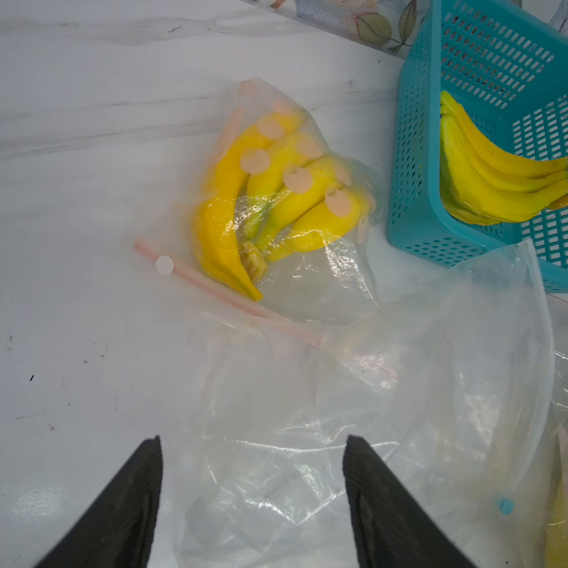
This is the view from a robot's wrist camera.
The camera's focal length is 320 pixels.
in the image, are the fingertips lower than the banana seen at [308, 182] yes
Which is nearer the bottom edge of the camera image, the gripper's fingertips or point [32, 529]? point [32, 529]
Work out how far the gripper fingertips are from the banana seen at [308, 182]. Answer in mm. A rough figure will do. 207 millimetres
